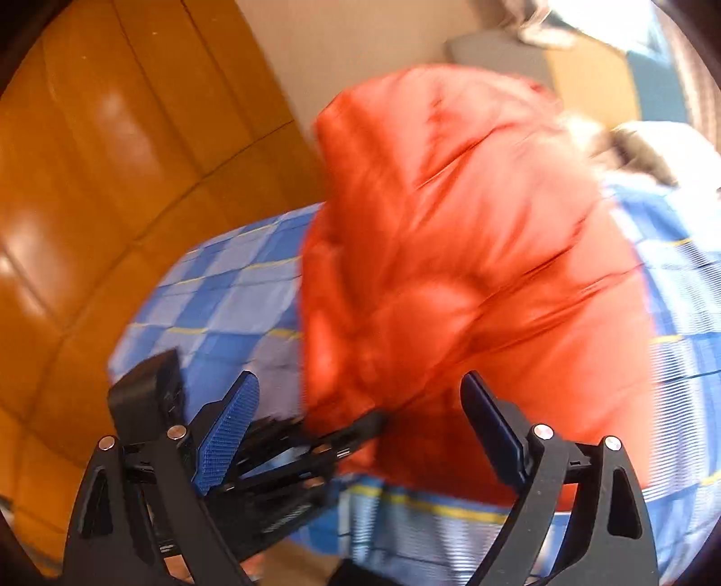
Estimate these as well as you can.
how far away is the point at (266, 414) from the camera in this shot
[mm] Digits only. 299
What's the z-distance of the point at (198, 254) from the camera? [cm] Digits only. 81
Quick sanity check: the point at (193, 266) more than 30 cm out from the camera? Yes.
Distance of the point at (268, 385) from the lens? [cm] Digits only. 33
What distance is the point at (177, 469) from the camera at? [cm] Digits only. 5
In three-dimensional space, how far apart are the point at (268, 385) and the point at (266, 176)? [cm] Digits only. 118
